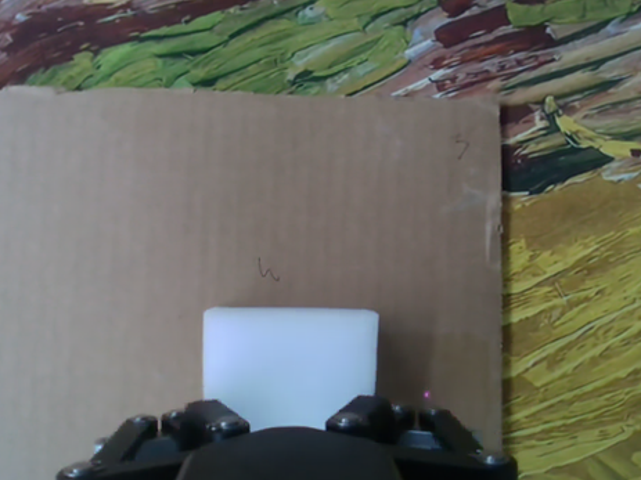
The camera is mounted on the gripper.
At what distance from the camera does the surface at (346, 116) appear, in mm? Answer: 284
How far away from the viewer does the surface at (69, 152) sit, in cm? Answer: 27.8
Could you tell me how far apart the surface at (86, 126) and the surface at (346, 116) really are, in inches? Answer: 4.6
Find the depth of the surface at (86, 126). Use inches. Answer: 11.0
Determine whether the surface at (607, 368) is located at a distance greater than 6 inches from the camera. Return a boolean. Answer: true
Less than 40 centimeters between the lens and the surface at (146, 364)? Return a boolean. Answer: true
